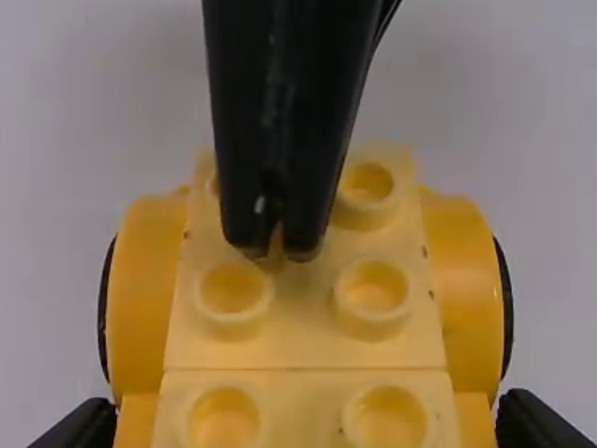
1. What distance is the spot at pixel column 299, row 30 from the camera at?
approx. 6.1 centimetres
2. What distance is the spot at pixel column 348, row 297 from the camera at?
approx. 7.4 centimetres
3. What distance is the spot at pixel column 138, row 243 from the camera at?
approx. 8.8 centimetres
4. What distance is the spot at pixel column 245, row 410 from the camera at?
approx. 6.6 centimetres
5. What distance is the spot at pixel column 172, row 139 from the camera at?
approx. 14.6 centimetres
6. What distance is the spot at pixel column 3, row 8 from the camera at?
approx. 17.7 centimetres
